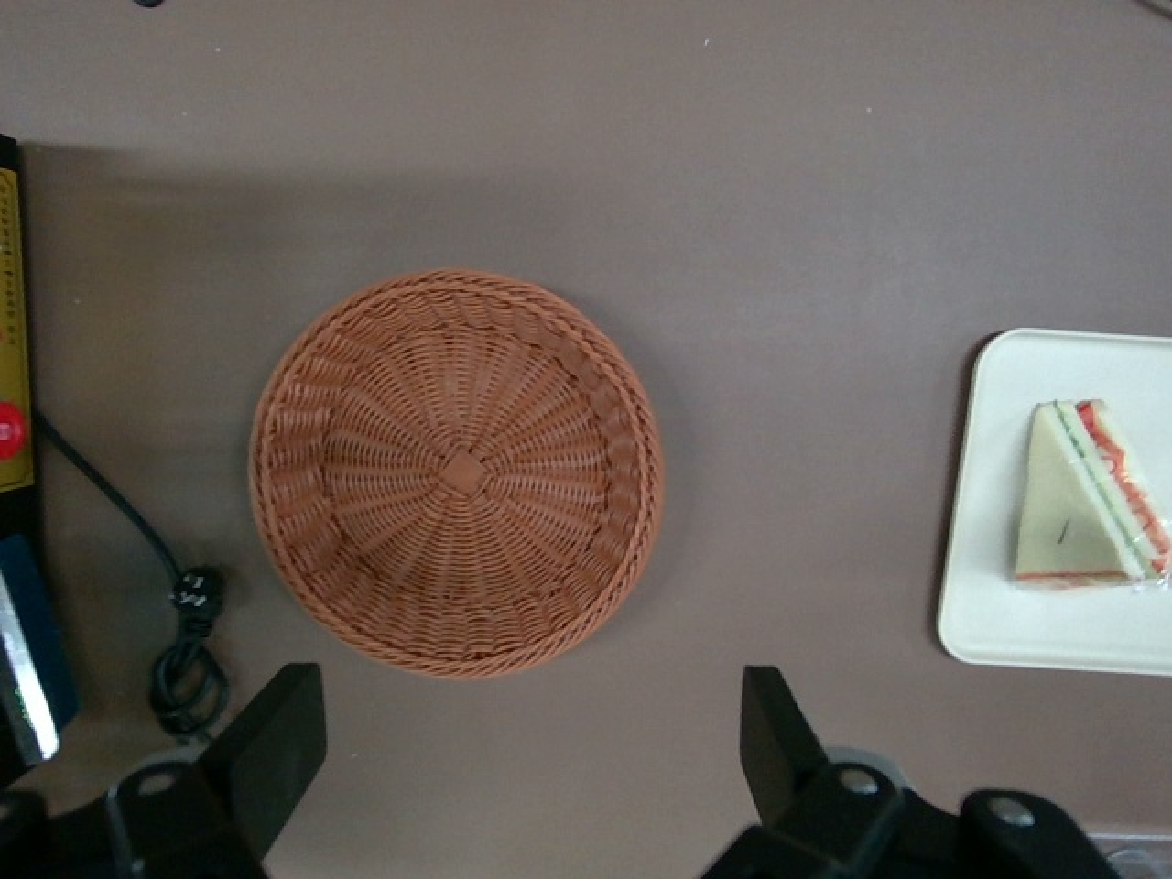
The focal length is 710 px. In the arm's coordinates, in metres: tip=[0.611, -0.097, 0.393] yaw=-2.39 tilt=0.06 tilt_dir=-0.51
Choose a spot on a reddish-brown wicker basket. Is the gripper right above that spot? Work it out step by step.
Reddish-brown wicker basket: at (458, 467)
Spot straight below the gripper: (580, 462)
Gap right in the picture ≈ -0.093 m
Gap up in the picture ≈ -0.004 m
Picture right, in the arm's axes = (cos(yaw), sin(yaw)) = (cos(-2.39), sin(-2.39)) = (-0.731, -0.683)
Picture up, in the arm's axes = (-sin(yaw), cos(yaw)) = (0.683, -0.731)
Move = gap right * picture right + gap up * picture up = -0.093 * (-0.731, -0.683) + (-0.004) * (0.683, -0.731) = (0.065, 0.066) m
Goal = tip + move = (0.611, -0.097) + (0.065, 0.066) = (0.676, -0.031) m
Distance to move = sqrt(0.065^2 + 0.066^2) = 0.093 m
Lined up (within 0.02 m)? 0.093 >= 0.02, so no
